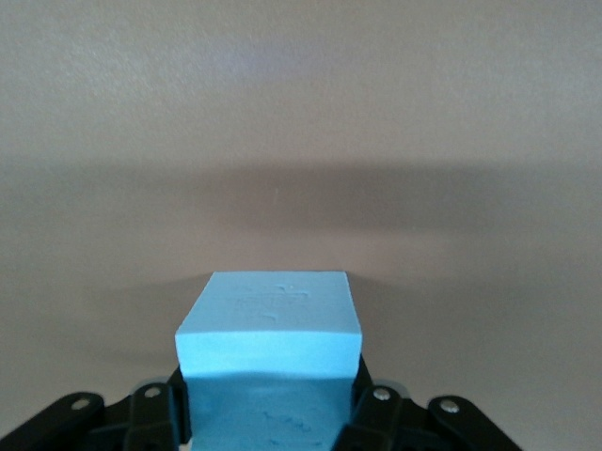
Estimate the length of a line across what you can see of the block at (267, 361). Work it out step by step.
Real size ~ 5.9 cm
Opposite edges: (180, 361), (358, 361)
Size in the image = 358 - 180 = 178 px
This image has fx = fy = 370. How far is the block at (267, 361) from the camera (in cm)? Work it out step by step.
Depth = focal length * real size / size in the image = 370 * 5.9 / 178 = 12.3 cm
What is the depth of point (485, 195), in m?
0.165
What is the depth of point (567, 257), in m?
0.174
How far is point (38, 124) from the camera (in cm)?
15.2
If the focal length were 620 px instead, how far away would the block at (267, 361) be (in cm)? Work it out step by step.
Depth = focal length * real size / size in the image = 620 * 5.9 / 178 = 20.6 cm
